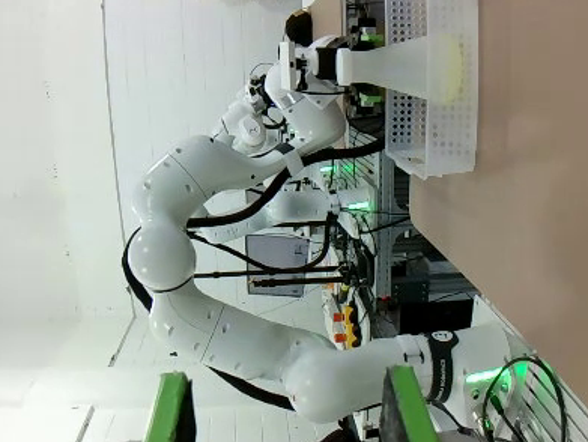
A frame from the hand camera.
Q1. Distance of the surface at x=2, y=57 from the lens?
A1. It's about 12.6 feet away.

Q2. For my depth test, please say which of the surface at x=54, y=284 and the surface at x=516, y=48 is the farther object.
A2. Farther: the surface at x=54, y=284

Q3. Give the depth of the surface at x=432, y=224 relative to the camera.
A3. That's 3.0 feet.

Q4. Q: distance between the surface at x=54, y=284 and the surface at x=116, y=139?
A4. About 4.6 feet, straight-line.

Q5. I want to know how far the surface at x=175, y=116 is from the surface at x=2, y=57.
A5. 5.1 feet or so.

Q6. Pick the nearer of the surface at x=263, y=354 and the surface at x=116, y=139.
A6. That's the surface at x=263, y=354.

